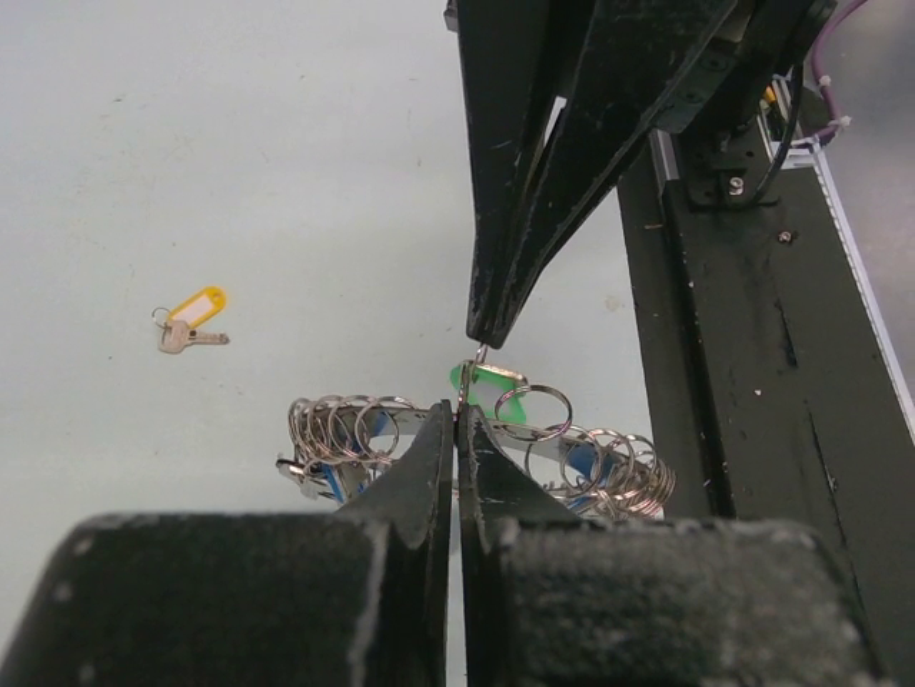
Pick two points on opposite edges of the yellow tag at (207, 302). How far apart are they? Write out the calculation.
Actual size ~ 3.6 cm
Opposite edges: (182, 320), (223, 292)
Size in the image = sqrt((223 - 182)**2 + (320 - 292)**2) = 50 px
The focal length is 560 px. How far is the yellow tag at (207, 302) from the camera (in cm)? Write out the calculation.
Depth = focal length * actual size / size in the image = 560 * 3.6 / 50 = 40.3 cm
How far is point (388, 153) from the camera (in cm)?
48.8
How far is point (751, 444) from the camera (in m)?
0.36
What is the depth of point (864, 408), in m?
0.36
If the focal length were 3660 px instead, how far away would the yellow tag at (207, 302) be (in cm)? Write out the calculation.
Depth = focal length * actual size / size in the image = 3660 * 3.6 / 50 = 263.5 cm
